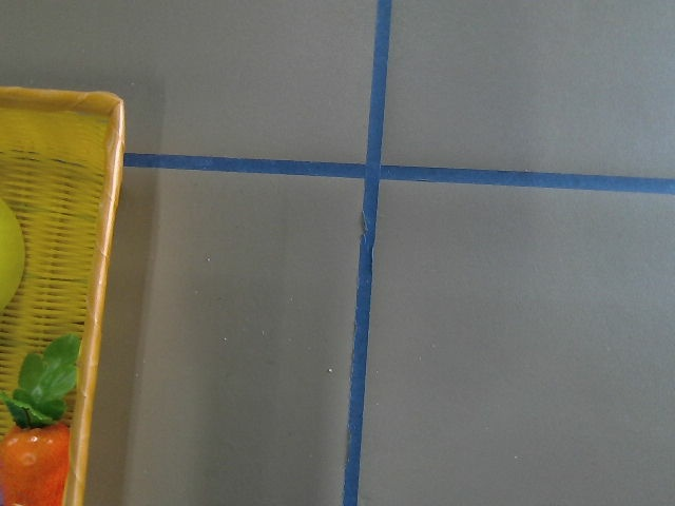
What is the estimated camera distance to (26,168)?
0.35 m

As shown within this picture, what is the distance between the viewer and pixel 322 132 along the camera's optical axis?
1.147 feet

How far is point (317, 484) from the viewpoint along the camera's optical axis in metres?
0.34

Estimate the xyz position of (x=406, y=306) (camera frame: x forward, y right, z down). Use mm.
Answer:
(341, 47, 38)

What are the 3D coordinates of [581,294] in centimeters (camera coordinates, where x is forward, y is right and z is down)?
(33.2, 16.5, 2.9)

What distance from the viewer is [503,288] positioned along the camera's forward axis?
0.34 meters

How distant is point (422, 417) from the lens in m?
0.34

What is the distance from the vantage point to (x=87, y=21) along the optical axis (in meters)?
0.37

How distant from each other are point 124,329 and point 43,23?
0.790 feet

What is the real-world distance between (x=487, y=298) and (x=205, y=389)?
20.9cm

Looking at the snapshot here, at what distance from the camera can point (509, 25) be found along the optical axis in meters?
0.34

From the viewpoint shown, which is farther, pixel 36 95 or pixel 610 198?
pixel 610 198

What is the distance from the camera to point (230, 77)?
356 mm

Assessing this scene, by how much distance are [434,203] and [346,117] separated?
8.8cm

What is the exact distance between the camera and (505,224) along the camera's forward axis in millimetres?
338

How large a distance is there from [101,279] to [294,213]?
132mm

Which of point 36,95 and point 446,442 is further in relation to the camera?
point 446,442

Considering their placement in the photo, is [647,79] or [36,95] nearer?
[36,95]

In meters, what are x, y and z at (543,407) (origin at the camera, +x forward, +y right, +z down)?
(0.331, 0.139, 0.106)

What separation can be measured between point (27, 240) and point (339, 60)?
0.854 ft

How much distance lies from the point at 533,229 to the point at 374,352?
139 millimetres
